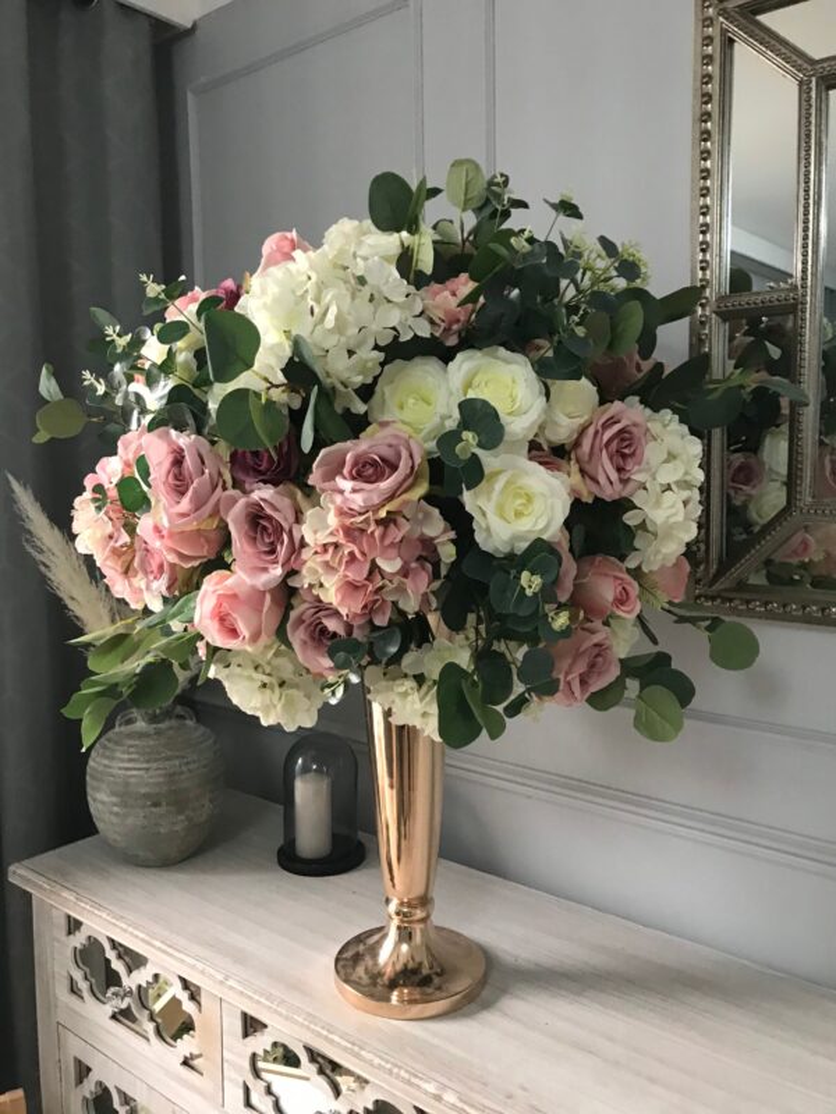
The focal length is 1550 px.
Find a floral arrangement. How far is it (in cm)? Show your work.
Pixel: (403, 476)
Endpoints: (74, 510), (782, 387)
Apparent size = sqrt((782 - 74)^2 + (510 - 387)^2) = 719 px
Real size ≈ 59.8 cm
Distance = focal length * real size / apparent size = 1550 * 59.8 / 719 = 128.9 cm
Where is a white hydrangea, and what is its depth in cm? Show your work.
Pixel: (336, 307)
Endpoints: (255, 365), (408, 241)
Apparent size = sqrt((408 - 255)^2 + (365 - 241)^2) = 197 px
Real size ≈ 16.0 cm
Distance = focal length * real size / apparent size = 1550 * 16.0 / 197 = 125.9 cm
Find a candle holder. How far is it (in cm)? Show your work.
Pixel: (321, 808)
Endpoints: (319, 876), (321, 735)
Apparent size = sqrt((321 - 319)^2 + (876 - 735)^2) = 141 px
Real size ≈ 15.9 cm
Distance = focal length * real size / apparent size = 1550 * 15.9 / 141 = 174.8 cm
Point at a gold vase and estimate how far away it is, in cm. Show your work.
Pixel: (410, 869)
Endpoints: (404, 727), (413, 1020)
Apparent size = sqrt((413 - 404)^2 + (1020 - 727)^2) = 293 px
Real size ≈ 27.5 cm
Distance = focal length * real size / apparent size = 1550 * 27.5 / 293 = 145.5 cm
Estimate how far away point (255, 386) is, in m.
1.273
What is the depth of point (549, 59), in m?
1.629
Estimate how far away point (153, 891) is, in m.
1.694
